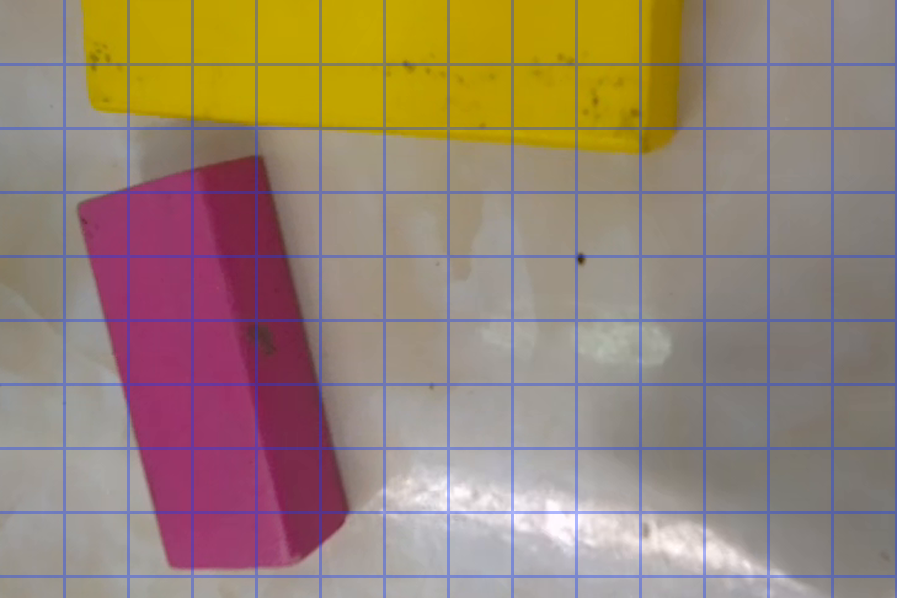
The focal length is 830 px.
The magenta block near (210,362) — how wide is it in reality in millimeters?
32 millimeters
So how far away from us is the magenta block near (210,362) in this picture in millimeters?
132 millimeters
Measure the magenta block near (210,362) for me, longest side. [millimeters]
61 millimeters
